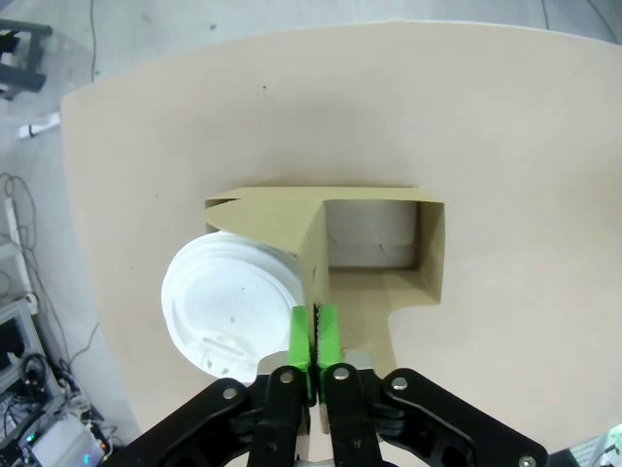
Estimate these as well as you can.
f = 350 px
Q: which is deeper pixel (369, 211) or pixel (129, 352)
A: Comparing how far pixel (369, 211) and pixel (129, 352) are from the camera, the farther is pixel (129, 352).
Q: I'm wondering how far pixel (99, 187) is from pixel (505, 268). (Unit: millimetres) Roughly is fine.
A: As the crow flies, pixel (505, 268) to pixel (99, 187) is 466 mm.
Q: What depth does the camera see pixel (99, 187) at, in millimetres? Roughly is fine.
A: In camera coordinates, pixel (99, 187) has a depth of 356 mm.
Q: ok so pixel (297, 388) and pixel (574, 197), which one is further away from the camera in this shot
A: In this photo, of pixel (297, 388) and pixel (574, 197), the more distant one is pixel (574, 197).
